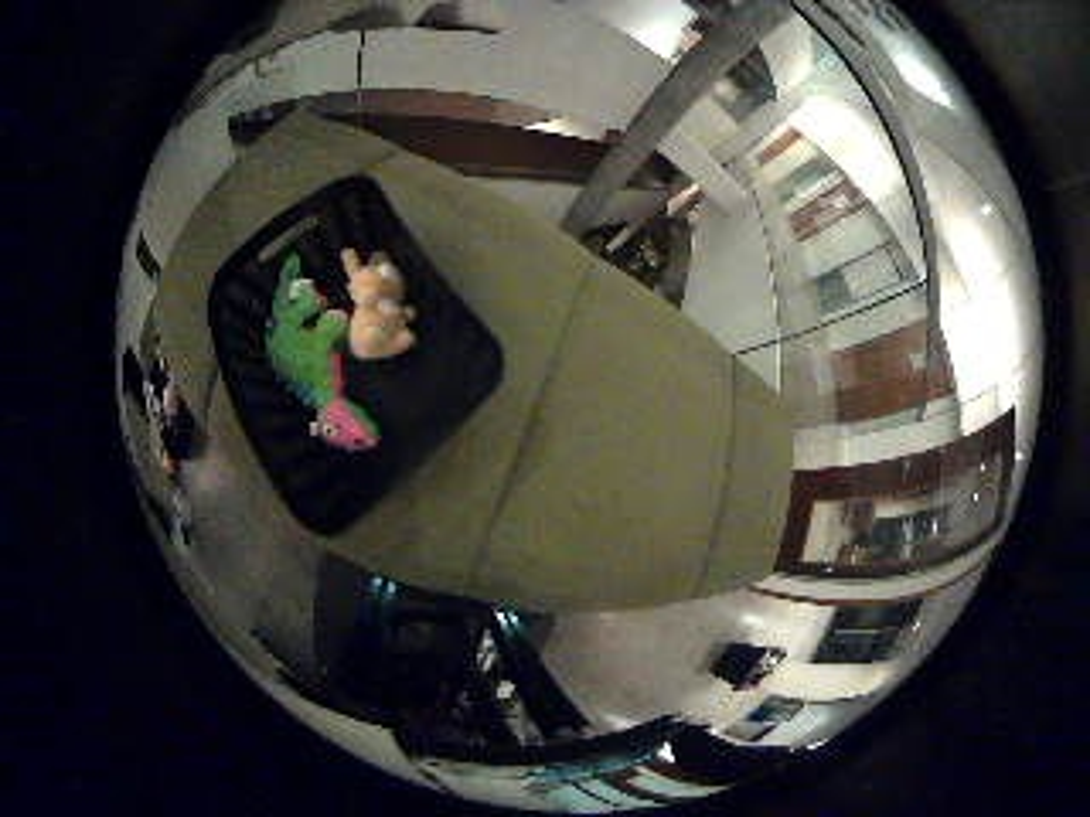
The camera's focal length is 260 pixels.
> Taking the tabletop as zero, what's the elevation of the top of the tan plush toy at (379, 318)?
10.0 centimeters
